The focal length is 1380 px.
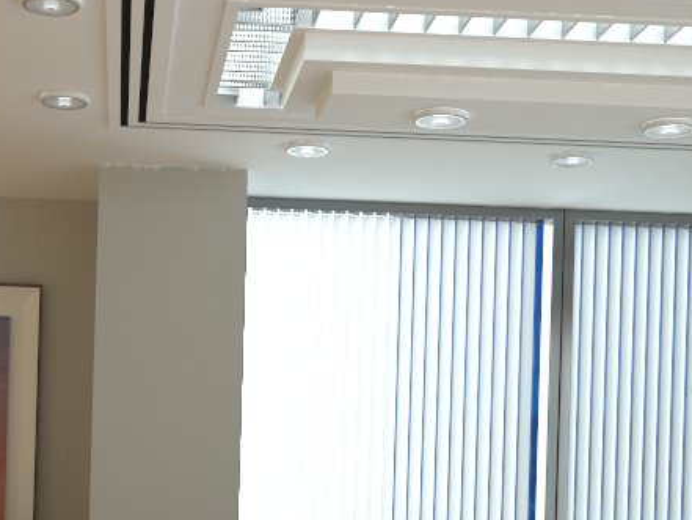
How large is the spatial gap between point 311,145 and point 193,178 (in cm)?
84

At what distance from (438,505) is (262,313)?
1540 mm

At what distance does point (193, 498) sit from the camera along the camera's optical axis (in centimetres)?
724

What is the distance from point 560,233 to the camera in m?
8.49

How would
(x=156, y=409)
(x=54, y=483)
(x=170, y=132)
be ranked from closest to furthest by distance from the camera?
(x=170, y=132), (x=156, y=409), (x=54, y=483)

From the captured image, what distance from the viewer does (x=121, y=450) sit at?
7.22 m

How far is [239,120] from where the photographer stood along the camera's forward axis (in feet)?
21.6

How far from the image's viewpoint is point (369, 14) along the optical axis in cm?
543

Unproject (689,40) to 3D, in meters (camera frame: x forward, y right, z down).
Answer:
(5.61, 1.27, -0.80)

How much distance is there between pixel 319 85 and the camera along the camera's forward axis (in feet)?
18.8

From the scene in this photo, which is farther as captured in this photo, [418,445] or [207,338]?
[418,445]

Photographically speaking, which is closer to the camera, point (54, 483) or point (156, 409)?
point (156, 409)

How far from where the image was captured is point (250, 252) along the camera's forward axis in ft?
27.3

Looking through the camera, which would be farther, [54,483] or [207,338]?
[54,483]

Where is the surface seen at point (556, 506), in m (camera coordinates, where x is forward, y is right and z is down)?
(8.23, 1.24, 1.45)

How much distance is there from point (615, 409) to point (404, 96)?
3560 millimetres

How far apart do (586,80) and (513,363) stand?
3.03 m

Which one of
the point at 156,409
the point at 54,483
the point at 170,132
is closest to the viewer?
the point at 170,132

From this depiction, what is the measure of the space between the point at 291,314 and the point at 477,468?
1.44m

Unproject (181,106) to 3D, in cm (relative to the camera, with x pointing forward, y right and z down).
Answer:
(639, -75, -69)

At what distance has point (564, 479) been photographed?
325 inches

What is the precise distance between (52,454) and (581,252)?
340 centimetres

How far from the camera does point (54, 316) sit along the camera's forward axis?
8203 mm
